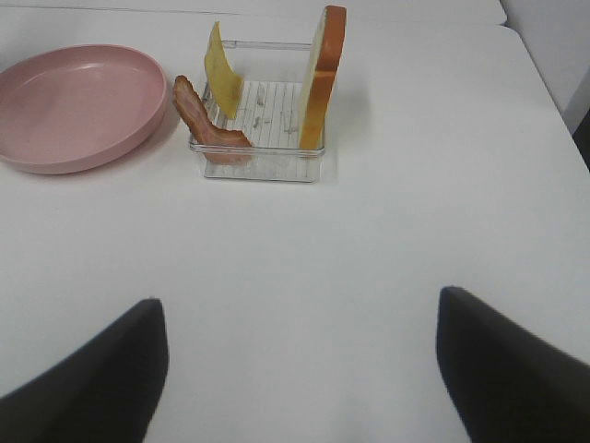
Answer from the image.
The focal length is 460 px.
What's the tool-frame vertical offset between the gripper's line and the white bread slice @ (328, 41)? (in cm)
Up 6.1 cm.

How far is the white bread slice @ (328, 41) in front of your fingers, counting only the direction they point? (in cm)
33.1 cm.

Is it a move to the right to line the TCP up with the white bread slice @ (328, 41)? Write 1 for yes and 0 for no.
1

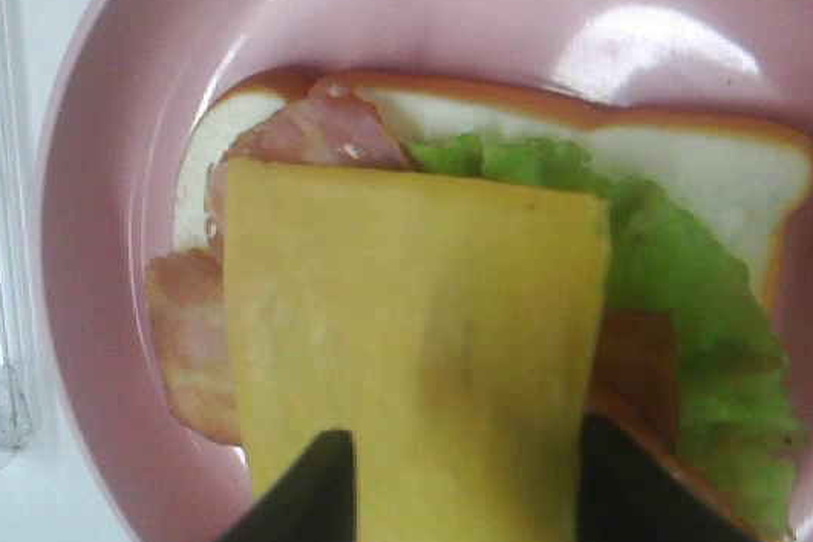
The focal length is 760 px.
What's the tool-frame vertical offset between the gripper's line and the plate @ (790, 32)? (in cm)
Up 6.4 cm.

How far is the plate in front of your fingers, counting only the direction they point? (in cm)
3.8 cm.

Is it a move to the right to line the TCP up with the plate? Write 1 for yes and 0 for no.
1

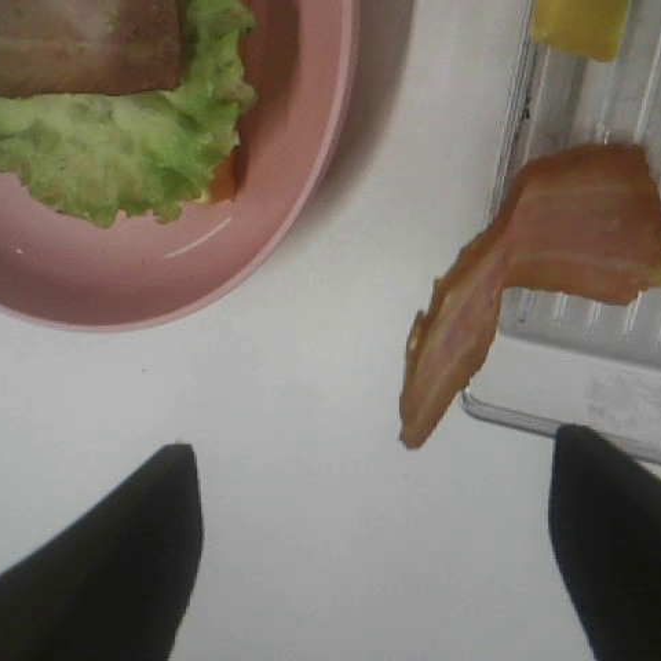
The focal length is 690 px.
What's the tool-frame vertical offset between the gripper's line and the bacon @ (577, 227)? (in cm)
Up 2.1 cm.

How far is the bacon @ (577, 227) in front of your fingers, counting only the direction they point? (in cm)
9.5 cm.

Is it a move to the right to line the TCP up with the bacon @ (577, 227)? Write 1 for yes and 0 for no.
1

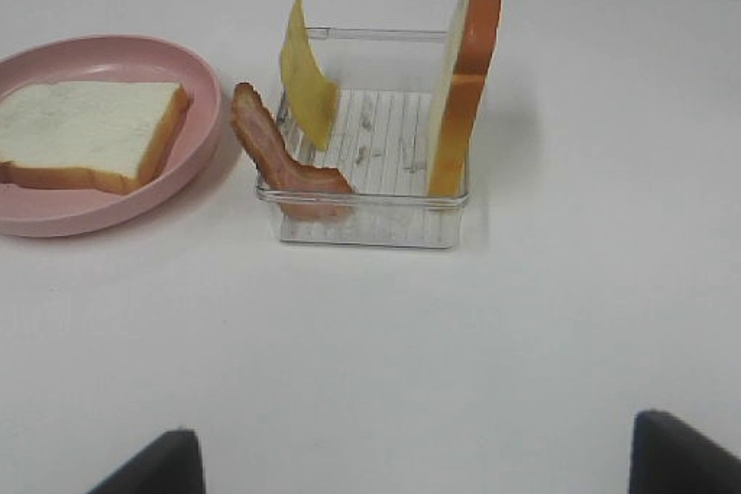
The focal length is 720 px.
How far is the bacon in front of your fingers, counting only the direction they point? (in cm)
35.5 cm.

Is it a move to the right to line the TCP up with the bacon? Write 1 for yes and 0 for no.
0

